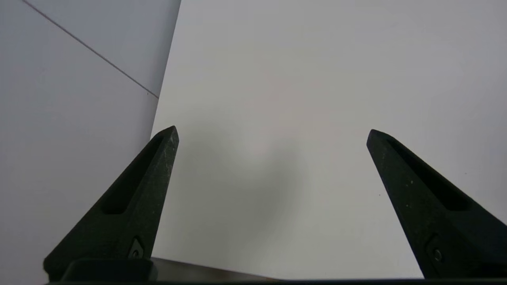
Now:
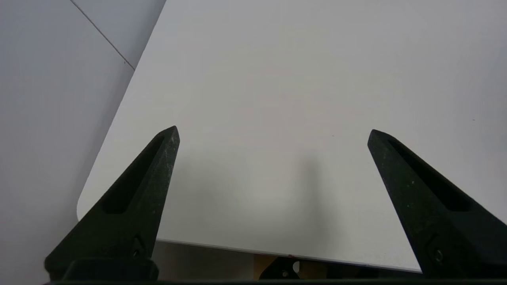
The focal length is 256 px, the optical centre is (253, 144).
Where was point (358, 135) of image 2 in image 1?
[364, 182]
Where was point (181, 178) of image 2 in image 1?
[215, 213]
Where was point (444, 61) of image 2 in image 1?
[445, 109]
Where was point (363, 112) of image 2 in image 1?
[368, 159]
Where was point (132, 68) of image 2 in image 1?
[156, 97]
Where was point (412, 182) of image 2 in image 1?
on the gripper
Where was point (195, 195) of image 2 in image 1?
[228, 229]
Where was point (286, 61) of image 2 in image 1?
[300, 100]
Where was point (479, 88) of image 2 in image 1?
[473, 141]
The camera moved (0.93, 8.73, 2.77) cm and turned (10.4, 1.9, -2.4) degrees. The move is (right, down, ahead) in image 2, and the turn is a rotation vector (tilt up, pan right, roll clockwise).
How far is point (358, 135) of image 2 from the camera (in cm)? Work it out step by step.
Same point in image 1: (364, 182)
Lens distortion: small
Without the rotation = (364, 182) rotated by (-10.4, -1.9, 2.4) degrees = (356, 235)
Disparity in y = 235 - 135 = 100 px
Pixels from centre = 235 - 144 = 91 px
Depth = (focal length * move down - pixels from centre * move ahead) / disparity = (256 * 8.73 - 91 * 2.77) / 100 = (2234.88 - 252.07) / 100 = 1982.81 / 100 = 19.8 cm
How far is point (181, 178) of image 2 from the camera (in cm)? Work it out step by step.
Same point in image 1: (215, 213)
Lens distortion: small
Without the rotation = (215, 213) rotated by (-10.4, -1.9, 2.4) degrees = (199, 265)
Disparity in y = 265 - 178 = 87 px
Pixels from centre = 265 - 144 = 121 px
Depth = (focal length * move down - pixels from centre * move ahead) / disparity = (256 * 8.73 - 121 * 2.77) / 87 = (2234.88 - 335.17) / 87 = 1899.71 / 87 = 21.8 cm
